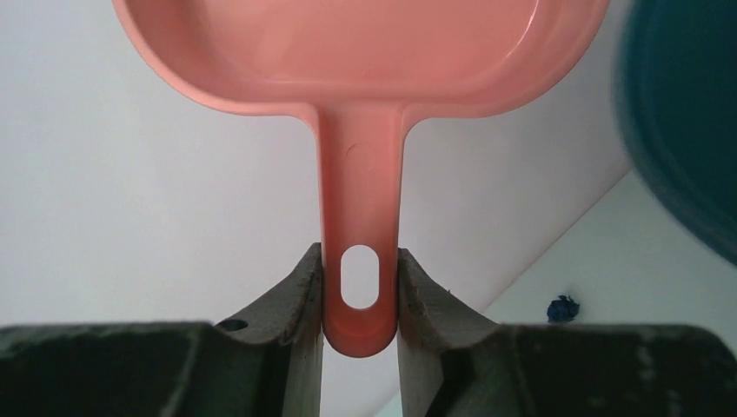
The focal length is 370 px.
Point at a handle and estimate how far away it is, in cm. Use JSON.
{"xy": [361, 132], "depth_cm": 11.3}
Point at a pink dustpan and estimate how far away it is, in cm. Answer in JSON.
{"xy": [364, 67], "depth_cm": 13.3}
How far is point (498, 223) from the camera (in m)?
0.49
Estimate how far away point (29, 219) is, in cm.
47.4
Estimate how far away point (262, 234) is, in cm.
49.6
